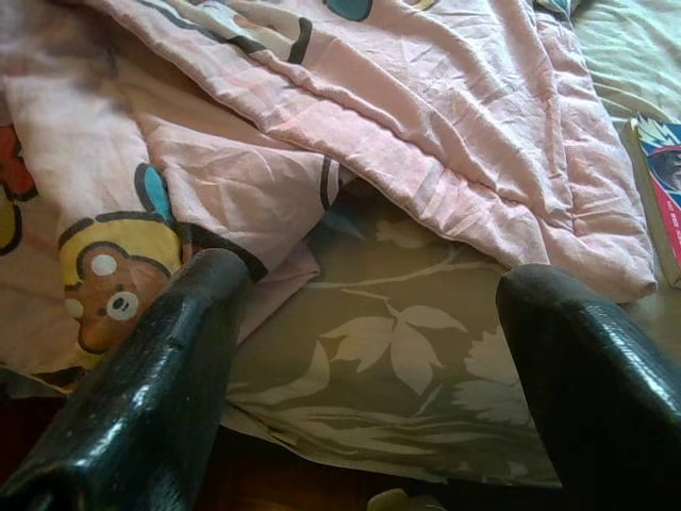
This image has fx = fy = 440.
how about pixel (612, 325), is it farther than 4 centimeters from the camera
Yes or no?

Yes

how about the blanket at (403, 117), is it farther than 40 centimeters from the camera
Yes or no?

No

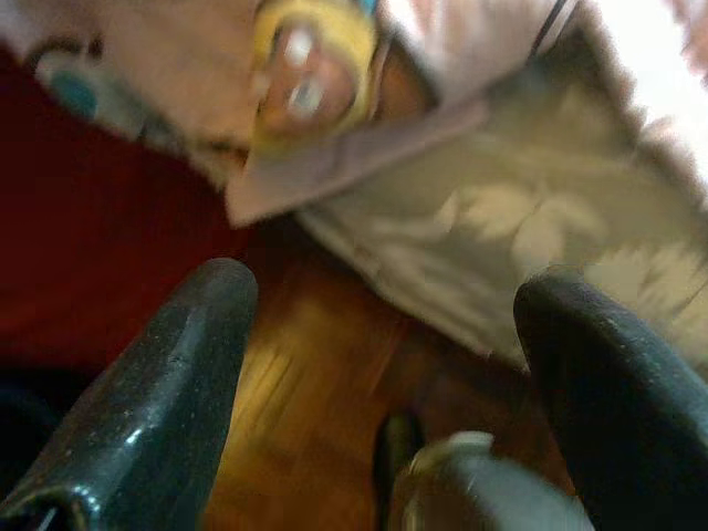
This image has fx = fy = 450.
how about pixel (658, 184), is it farther than 10 centimeters from the camera
Yes or no?

Yes

how about the wooden floor at (322, 410), is it farther than 90 centimeters from the camera
Yes or no?

No

